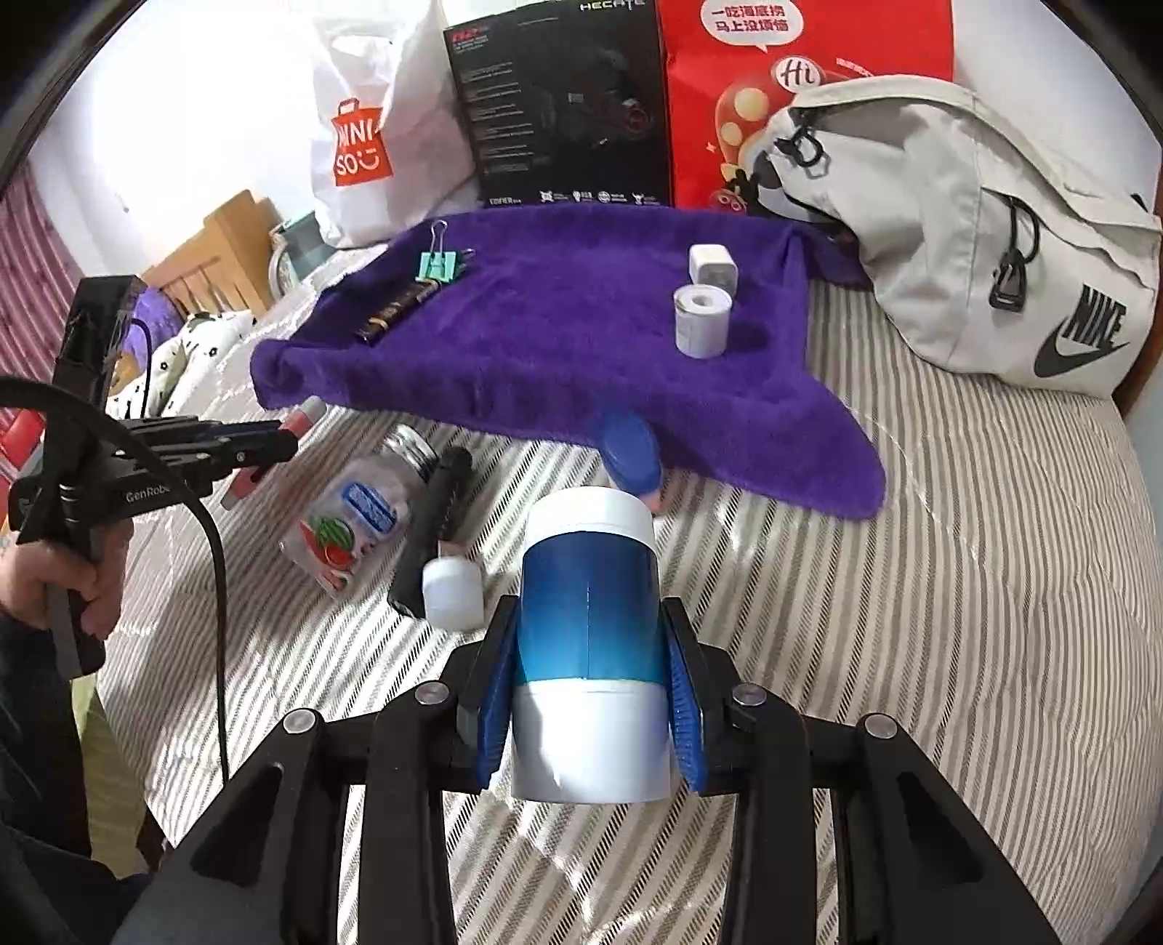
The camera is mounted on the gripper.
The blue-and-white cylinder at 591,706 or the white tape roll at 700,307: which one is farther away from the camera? white tape roll
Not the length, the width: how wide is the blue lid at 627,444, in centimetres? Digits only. 2.1
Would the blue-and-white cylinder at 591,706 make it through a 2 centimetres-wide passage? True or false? False.
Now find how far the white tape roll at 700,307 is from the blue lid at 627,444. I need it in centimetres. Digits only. 9.7
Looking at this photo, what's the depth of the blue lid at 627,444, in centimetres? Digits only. 16.5
